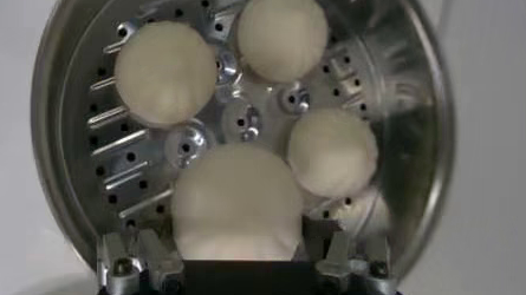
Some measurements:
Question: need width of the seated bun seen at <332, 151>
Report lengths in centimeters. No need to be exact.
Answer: 7

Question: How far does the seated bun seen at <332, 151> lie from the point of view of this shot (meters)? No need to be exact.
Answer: 0.29

